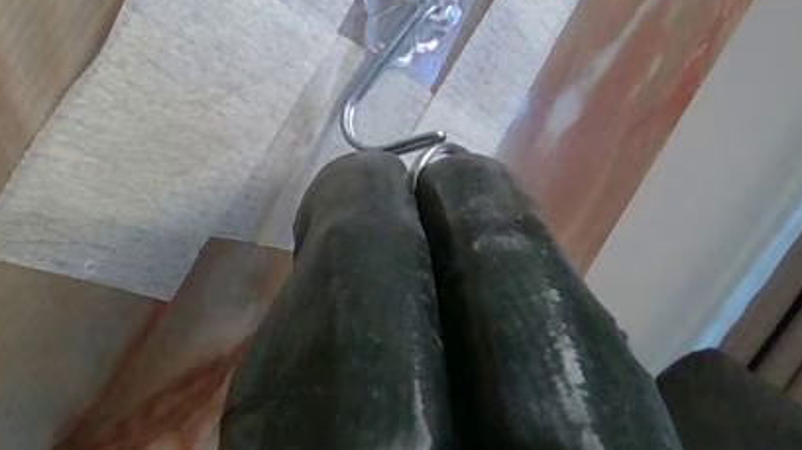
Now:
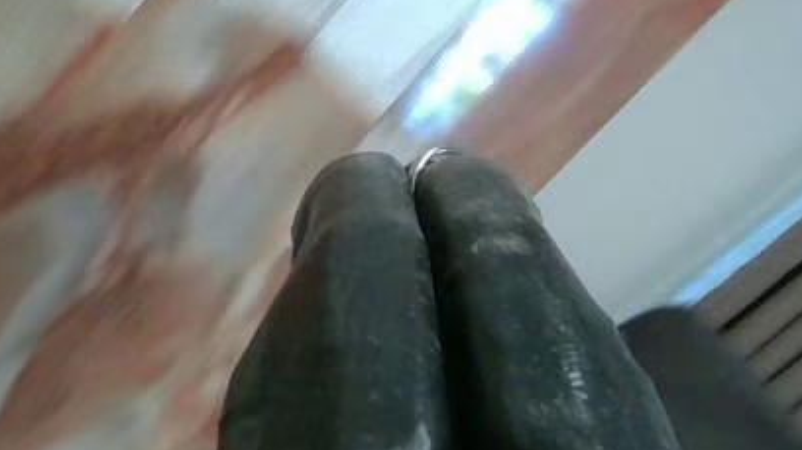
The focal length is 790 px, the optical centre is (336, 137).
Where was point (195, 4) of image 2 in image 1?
[233, 262]
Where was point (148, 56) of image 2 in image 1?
[195, 321]
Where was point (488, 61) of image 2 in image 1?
hidden
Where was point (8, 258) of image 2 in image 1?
out of view
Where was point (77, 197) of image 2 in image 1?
out of view
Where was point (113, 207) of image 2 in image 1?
out of view
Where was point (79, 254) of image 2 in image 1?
out of view
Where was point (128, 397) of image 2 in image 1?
out of view
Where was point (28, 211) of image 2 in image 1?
out of view
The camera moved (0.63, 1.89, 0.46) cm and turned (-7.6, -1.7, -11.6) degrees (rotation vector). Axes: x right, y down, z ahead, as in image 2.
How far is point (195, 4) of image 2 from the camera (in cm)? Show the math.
In image 1: (233, 262)
Lens distortion: small
Without the rotation = (233, 262) rotated by (7.6, 1.7, 11.6) degrees = (245, 136)
Disparity in y = 136 − 4 = 132 px
Pixels from centre = 136 − 137 = -1 px
Depth = (focal length × move down − pixels from centre × move ahead) ÷ disparity = (790 × 1.89 − (-1) × 0.46) ÷ 132 = (1493.1 − (-0.46)) ÷ 132 = 1493.56 ÷ 132 = 11.3 cm
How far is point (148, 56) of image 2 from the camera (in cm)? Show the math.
In image 1: (195, 321)
Lens distortion: small
Without the rotation = (195, 321) rotated by (7.6, 1.7, 11.6) degrees = (199, 185)
Disparity in y = 185 − 56 = 129 px
Pixels from centre = 185 − 137 = 48 px
Depth = (focal length × move down − pixels from centre × move ahead) ÷ disparity = (790 × 1.89 − 48 × 0.46) ÷ 129 = (1493.1 − 22.08) ÷ 129 = 1471.02 ÷ 129 = 11.4 cm
